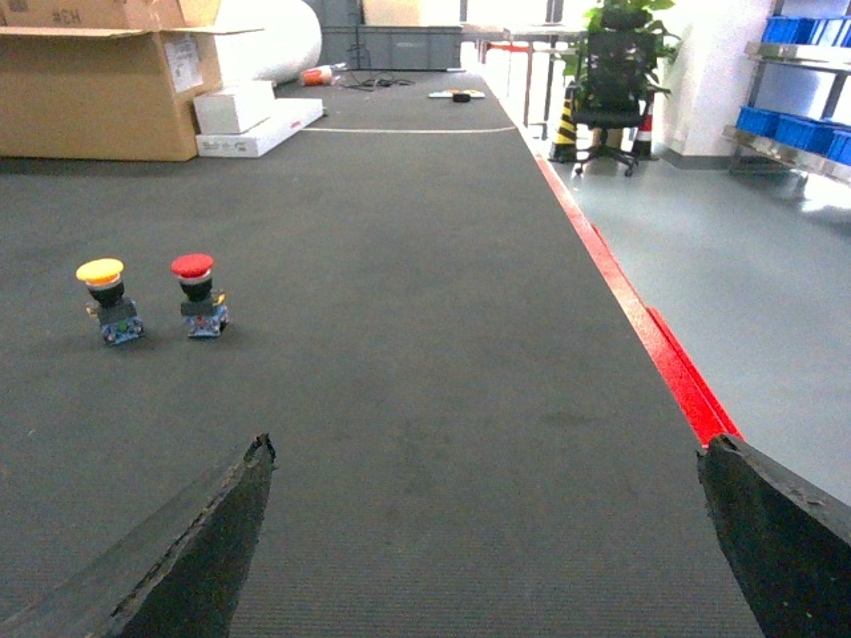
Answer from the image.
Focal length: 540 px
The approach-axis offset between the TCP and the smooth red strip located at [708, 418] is 27.2 cm.
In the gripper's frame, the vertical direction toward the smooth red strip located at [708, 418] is down.
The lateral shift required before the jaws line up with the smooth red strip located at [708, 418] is 21.3 cm right.
